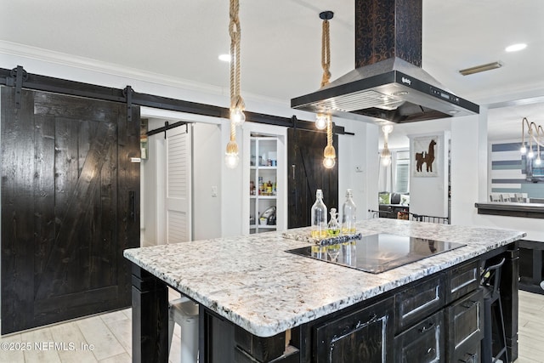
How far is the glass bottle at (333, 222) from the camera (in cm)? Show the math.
Edge pixels: (333, 208), (333, 236)
Physical span ≈ 17.8 cm
Span in pixels = 236 - 208 = 28 px
Focal length ≈ 330 px
Depth = focal length · physical span / span in pixels = 330 · 17.8 / 28 = 209.8 cm
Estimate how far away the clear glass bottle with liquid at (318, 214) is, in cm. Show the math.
Edge pixels: (319, 189), (319, 238)
Physical span ≈ 30.4 cm
Span in pixels = 238 - 189 = 49 px
Depth = focal length · physical span / span in pixels = 330 · 30.4 / 49 = 204.7 cm
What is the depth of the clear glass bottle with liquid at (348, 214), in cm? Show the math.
Edge pixels: (348, 188), (348, 234)
Physical span ≈ 30.1 cm
Span in pixels = 234 - 188 = 46 px
Depth = focal length · physical span / span in pixels = 330 · 30.1 / 46 = 215.9 cm
